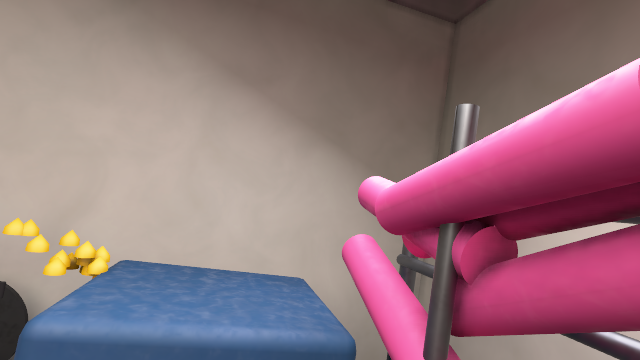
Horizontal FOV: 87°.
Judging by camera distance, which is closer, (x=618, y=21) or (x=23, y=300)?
(x=618, y=21)

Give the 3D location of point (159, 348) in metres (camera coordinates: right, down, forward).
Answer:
(-0.334, 0.350, 0.697)

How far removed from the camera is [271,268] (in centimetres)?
174.3

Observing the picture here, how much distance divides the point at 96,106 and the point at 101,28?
1.208 feet

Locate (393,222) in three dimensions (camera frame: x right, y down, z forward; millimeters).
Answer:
(135, 78, 616)

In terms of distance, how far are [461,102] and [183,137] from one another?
4.947 ft

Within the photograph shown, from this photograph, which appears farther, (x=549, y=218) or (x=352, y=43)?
(x=352, y=43)

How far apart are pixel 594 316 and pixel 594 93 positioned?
231mm

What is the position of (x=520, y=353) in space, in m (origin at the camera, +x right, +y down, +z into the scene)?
(0.764, 0.661, 1.278)

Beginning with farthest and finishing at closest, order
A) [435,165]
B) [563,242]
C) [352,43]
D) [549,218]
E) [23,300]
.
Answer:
1. [352,43]
2. [23,300]
3. [563,242]
4. [435,165]
5. [549,218]

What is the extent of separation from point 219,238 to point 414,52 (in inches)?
60.52

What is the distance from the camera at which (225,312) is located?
0.844m

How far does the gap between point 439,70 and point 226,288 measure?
1.749m

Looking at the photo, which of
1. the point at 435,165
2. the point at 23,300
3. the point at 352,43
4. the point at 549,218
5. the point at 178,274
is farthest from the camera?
the point at 352,43

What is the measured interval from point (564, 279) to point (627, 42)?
118.9cm

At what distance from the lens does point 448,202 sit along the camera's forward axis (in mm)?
469

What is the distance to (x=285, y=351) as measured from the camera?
76.6 cm

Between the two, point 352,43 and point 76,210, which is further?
point 352,43

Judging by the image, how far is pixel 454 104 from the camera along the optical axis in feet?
6.407

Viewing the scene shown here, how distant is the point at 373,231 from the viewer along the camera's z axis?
190.1cm

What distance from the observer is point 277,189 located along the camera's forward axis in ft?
5.786

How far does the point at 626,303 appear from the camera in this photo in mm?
320

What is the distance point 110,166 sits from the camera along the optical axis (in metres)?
1.560
